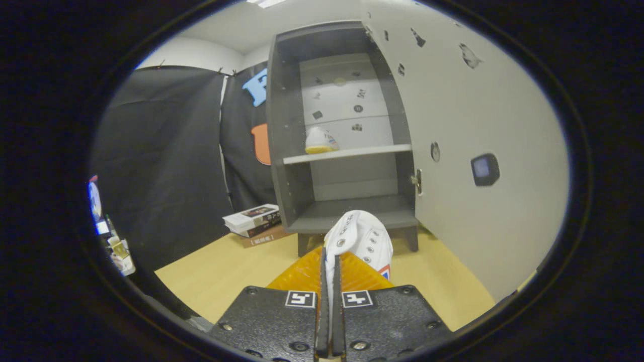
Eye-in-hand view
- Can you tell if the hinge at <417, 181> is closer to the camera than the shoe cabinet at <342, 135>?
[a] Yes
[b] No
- [a]
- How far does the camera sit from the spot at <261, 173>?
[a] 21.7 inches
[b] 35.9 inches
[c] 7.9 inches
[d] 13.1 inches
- [b]
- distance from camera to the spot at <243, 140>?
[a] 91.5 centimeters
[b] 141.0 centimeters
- [a]
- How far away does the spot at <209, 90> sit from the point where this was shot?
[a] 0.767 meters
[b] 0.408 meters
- [a]
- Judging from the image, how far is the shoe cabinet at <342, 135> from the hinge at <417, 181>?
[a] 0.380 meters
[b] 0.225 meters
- [a]
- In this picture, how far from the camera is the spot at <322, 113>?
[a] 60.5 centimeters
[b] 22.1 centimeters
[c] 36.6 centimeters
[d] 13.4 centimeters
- [a]
